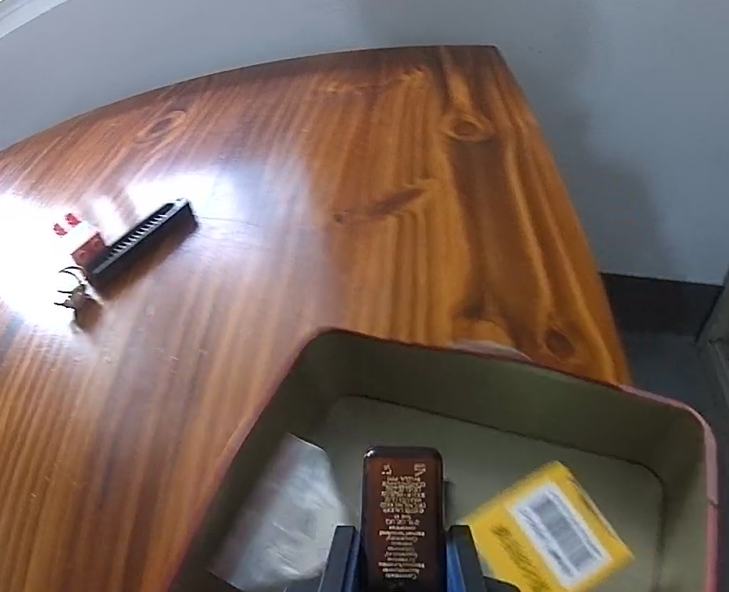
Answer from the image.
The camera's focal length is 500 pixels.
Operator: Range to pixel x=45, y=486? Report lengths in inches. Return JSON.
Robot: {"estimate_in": 9.6}
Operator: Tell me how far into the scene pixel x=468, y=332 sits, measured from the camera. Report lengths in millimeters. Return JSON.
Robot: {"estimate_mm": 280}
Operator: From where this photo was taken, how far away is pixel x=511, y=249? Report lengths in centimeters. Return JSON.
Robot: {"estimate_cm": 32.7}
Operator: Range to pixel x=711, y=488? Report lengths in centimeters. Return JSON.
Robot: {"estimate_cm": 14.1}
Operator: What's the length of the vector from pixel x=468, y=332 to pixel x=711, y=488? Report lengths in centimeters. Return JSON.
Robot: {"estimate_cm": 16.1}
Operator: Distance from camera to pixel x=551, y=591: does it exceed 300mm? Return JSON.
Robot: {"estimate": false}
